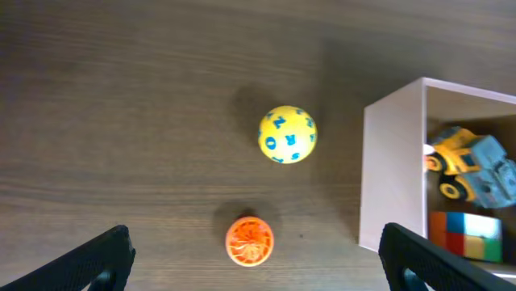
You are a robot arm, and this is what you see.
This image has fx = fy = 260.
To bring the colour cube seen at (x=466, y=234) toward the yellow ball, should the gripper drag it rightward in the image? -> no
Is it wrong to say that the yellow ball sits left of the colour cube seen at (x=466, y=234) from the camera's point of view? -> no
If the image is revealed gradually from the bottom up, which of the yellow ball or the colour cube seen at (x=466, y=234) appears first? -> the colour cube
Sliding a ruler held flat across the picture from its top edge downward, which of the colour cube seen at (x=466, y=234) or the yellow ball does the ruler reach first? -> the yellow ball
